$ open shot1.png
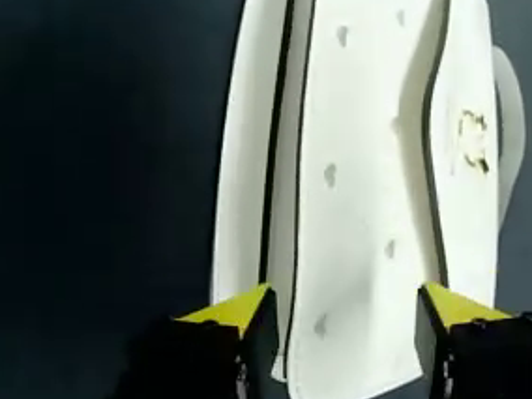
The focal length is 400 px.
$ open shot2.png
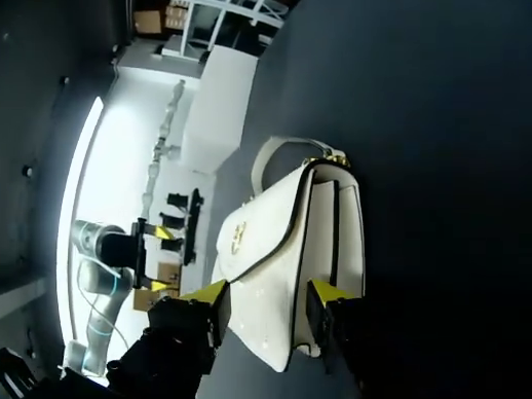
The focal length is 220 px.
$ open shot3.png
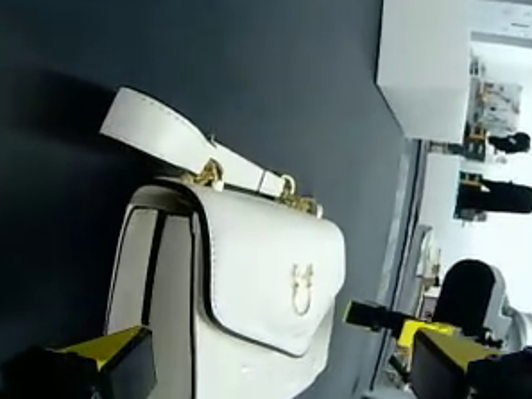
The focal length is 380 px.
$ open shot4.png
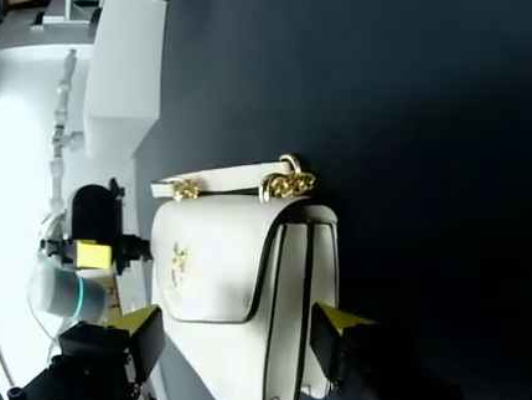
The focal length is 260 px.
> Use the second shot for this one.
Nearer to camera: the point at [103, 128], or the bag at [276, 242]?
Pretty sure it's the bag at [276, 242].
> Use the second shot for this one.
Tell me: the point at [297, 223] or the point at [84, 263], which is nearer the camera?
The point at [297, 223] is nearer.
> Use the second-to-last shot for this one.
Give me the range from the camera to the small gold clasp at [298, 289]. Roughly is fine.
I'd estimate 0.23m.
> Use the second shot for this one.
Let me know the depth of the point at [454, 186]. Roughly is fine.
0.08m.
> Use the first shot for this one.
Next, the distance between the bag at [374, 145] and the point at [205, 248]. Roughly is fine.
0.08m
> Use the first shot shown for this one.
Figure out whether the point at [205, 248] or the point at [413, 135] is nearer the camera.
The nearer one is the point at [413, 135].
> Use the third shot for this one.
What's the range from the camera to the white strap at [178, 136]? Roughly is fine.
That's 0.15m.
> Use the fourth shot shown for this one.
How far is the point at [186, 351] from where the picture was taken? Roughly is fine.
Around 0.18m.
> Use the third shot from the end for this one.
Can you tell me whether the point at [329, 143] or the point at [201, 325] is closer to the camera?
That's the point at [201, 325].
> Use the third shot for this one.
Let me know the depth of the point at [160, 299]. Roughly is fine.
0.16m from the camera.
